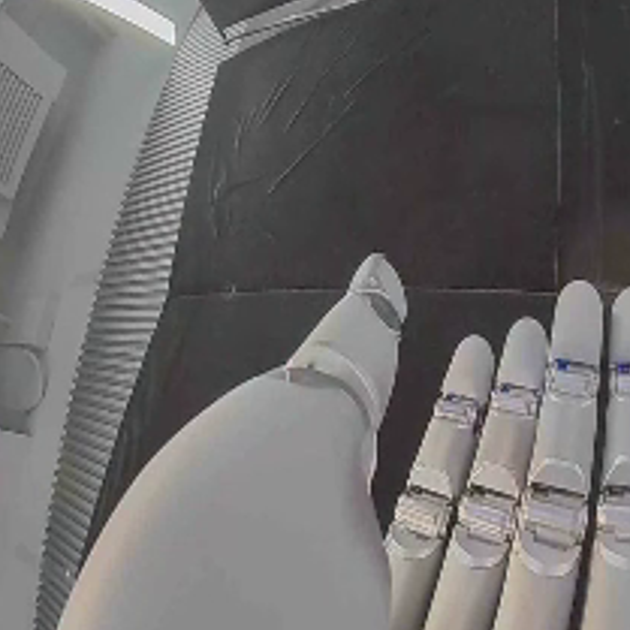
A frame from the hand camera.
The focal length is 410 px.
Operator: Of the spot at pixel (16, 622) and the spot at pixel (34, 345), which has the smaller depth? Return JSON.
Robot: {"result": "spot at pixel (16, 622)"}
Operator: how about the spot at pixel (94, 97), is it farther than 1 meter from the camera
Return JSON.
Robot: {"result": true}
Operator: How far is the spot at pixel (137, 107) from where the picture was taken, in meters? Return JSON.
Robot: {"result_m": 1.67}
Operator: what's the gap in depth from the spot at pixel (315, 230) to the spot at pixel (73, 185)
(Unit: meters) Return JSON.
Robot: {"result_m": 0.75}
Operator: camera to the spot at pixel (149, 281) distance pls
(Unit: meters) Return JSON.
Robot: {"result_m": 1.23}
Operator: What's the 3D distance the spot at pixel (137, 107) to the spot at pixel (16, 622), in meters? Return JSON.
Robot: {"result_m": 1.76}
